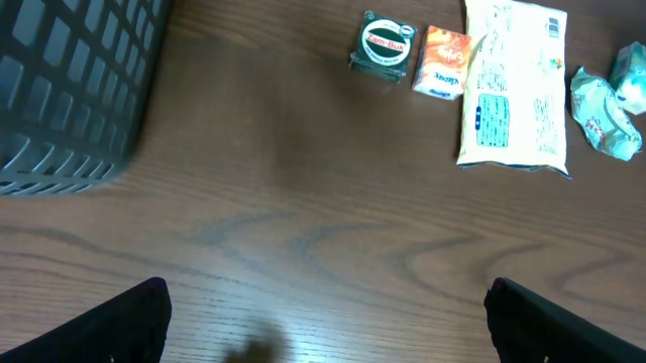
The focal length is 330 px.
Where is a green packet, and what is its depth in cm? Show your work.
Pixel: (380, 56)
Edges: (374, 75), (393, 20)
Size in pixels = sqrt((393 - 374)^2 + (75 - 20)^2) = 58 px
Actual size: about 6.4 cm
Depth = focal length * actual size / size in pixels = 330 * 6.4 / 58 = 36.4 cm
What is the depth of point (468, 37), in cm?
37.0
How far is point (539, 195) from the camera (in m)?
0.387
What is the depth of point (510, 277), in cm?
36.9
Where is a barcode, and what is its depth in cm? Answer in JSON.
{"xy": [552, 26], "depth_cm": 37.7}
